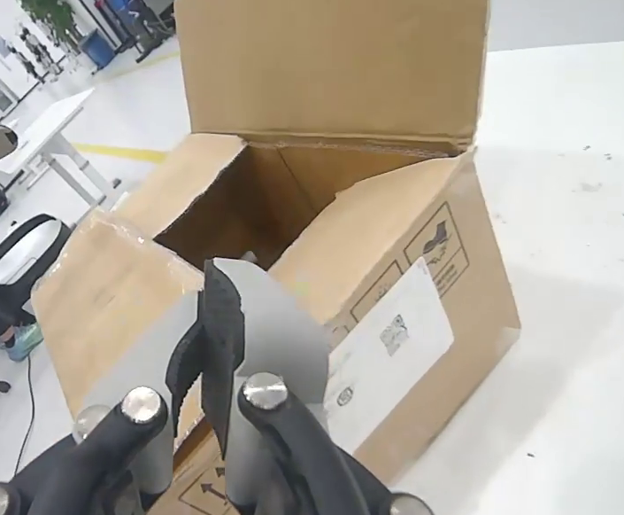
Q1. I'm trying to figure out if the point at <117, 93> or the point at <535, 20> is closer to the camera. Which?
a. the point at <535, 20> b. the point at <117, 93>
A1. a. the point at <535, 20>

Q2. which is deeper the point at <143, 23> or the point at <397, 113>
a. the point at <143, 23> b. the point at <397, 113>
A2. a. the point at <143, 23>

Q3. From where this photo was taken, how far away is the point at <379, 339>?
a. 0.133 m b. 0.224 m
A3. b. 0.224 m

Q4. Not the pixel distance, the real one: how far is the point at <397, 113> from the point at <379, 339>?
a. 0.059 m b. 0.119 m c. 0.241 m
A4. b. 0.119 m

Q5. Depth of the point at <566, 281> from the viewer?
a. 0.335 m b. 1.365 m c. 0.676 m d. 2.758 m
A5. a. 0.335 m

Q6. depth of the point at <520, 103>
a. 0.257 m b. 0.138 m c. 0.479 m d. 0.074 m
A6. c. 0.479 m

